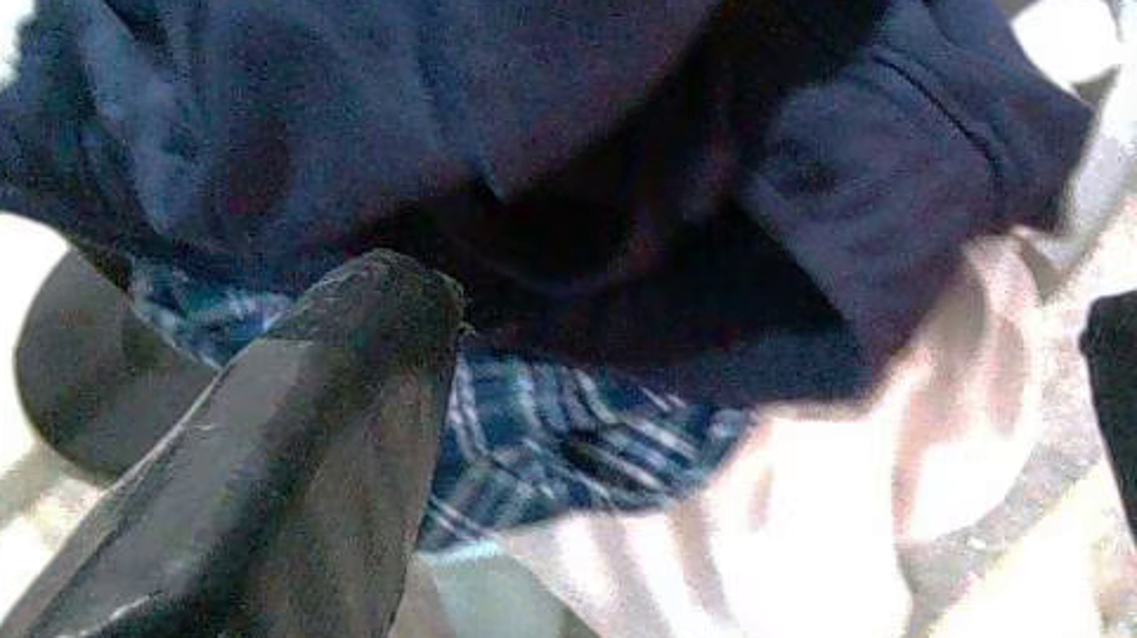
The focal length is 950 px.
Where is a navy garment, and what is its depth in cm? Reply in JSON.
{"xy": [559, 1], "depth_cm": 13.3}
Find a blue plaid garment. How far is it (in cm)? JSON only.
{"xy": [544, 438], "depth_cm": 20.9}
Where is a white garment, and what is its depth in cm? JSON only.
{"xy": [769, 568], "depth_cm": 23.1}
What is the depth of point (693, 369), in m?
0.206
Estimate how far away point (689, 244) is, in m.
0.207
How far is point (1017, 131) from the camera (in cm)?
19.0
